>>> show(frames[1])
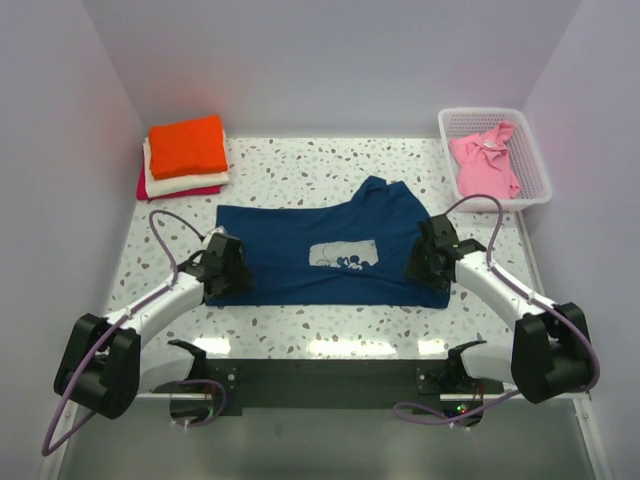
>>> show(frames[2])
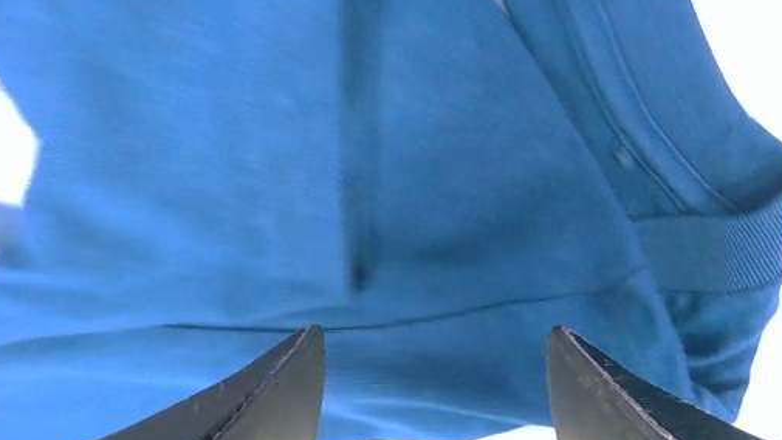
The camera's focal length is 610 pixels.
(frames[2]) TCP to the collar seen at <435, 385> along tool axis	1.3 cm
